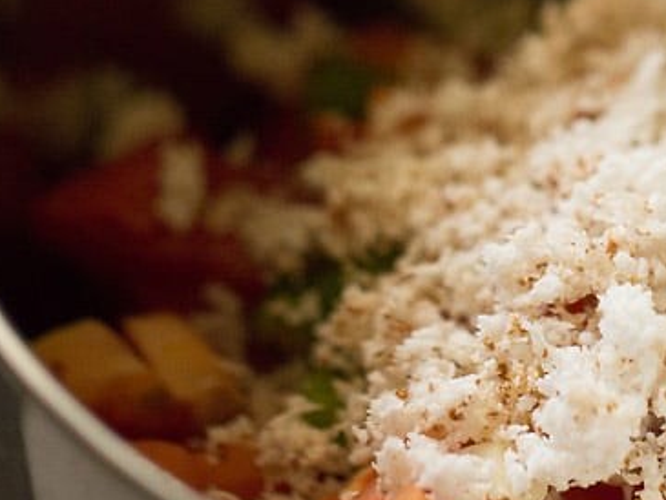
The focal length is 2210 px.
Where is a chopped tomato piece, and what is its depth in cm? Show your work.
Location: (139, 234)
Edge pixels: (48, 194), (258, 291)
Size in the image = sqrt((258 - 48)^2 + (291 - 194)^2) = 231 px
Actual size ≈ 2.0 cm
Depth = focal length * actual size / size in the image = 2210 * 2.0 / 231 = 19.1 cm
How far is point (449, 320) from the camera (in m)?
0.177
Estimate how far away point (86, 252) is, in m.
0.192
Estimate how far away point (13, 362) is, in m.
0.147
